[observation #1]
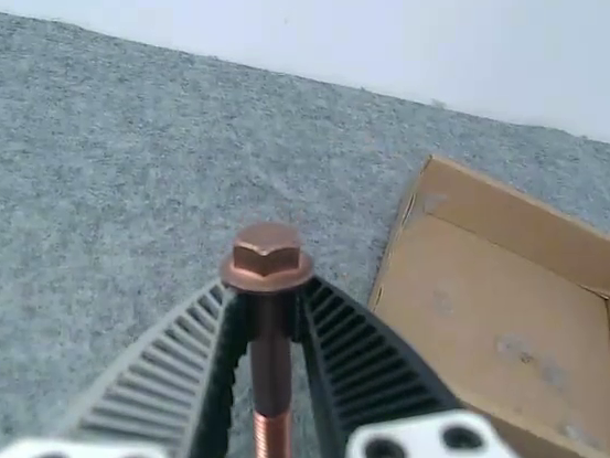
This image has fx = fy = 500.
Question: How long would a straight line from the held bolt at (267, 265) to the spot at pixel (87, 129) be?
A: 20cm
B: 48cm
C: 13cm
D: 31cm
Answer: A: 20cm

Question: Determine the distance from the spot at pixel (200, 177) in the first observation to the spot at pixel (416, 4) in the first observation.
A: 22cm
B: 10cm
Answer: A: 22cm

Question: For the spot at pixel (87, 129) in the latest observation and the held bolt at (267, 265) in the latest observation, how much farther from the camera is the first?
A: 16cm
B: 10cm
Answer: A: 16cm

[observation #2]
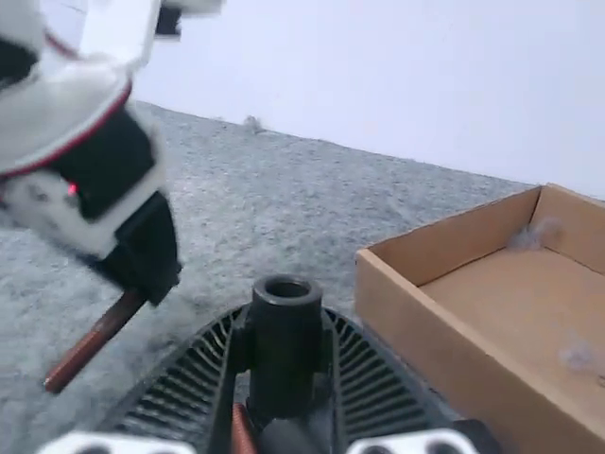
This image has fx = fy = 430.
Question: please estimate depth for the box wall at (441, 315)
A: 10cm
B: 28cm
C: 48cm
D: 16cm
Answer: D: 16cm

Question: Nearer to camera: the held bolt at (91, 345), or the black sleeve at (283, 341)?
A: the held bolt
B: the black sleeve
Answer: B: the black sleeve

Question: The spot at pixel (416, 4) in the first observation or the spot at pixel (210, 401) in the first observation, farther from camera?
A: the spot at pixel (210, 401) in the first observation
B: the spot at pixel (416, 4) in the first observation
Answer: B: the spot at pixel (416, 4) in the first observation

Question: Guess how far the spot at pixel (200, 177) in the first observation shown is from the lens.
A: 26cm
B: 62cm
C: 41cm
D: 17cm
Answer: A: 26cm

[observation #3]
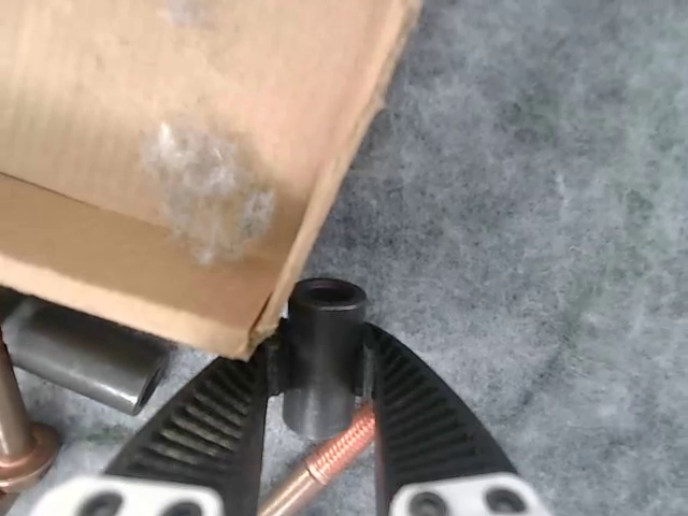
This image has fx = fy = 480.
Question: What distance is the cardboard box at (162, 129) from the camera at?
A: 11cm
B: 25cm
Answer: A: 11cm

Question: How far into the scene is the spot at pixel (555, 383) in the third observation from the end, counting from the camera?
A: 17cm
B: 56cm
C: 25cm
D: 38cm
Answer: C: 25cm

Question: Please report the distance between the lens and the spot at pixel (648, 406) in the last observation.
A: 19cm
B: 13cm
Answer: B: 13cm

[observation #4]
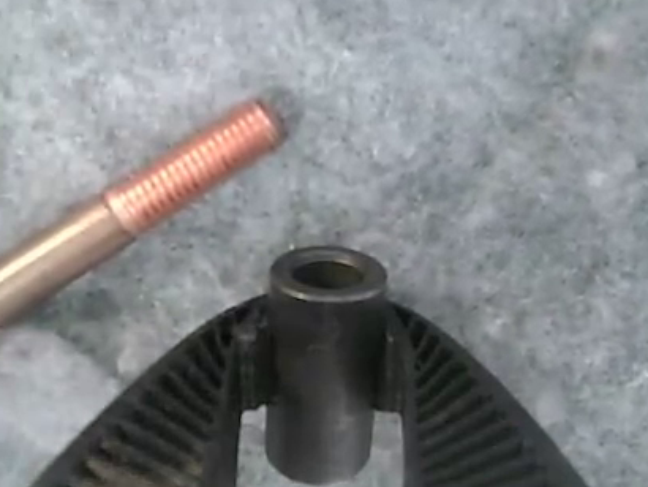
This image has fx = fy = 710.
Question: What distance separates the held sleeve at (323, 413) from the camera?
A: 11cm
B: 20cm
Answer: A: 11cm

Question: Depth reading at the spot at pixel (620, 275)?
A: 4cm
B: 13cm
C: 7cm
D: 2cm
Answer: B: 13cm

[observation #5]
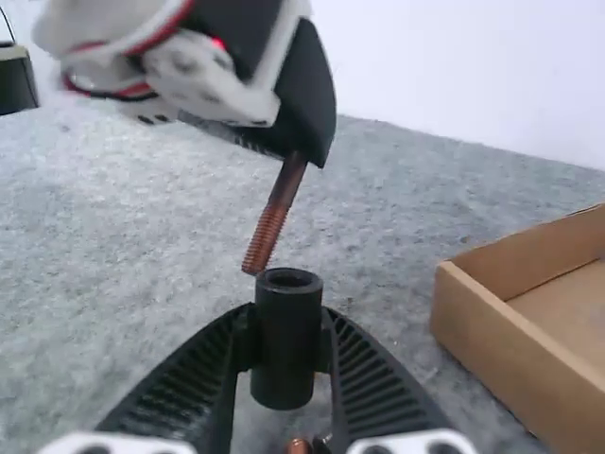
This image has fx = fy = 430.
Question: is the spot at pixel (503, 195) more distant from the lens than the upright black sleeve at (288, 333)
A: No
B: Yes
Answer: B: Yes

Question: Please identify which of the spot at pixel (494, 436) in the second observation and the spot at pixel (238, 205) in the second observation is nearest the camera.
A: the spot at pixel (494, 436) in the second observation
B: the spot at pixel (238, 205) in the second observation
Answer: A: the spot at pixel (494, 436) in the second observation

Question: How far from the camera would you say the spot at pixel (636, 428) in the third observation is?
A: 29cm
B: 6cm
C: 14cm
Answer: C: 14cm

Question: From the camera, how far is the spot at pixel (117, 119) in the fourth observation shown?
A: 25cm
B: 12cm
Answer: B: 12cm

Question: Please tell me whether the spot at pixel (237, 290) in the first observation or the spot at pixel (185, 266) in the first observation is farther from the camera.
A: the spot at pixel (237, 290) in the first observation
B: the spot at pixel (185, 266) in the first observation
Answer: B: the spot at pixel (185, 266) in the first observation

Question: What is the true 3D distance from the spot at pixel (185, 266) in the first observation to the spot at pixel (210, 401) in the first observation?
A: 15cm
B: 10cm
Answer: A: 15cm

